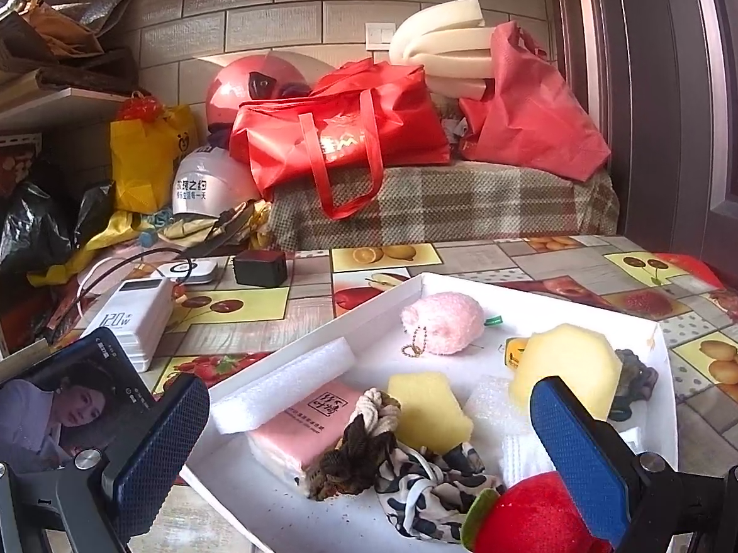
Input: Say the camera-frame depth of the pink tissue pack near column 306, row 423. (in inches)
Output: 7.9
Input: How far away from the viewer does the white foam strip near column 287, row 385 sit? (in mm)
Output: 200
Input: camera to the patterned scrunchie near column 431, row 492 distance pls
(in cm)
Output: 14.4
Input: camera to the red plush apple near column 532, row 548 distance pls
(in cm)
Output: 9.7
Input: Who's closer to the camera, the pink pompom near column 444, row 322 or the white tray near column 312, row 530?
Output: white tray
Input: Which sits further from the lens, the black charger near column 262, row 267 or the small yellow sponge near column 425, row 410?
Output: black charger
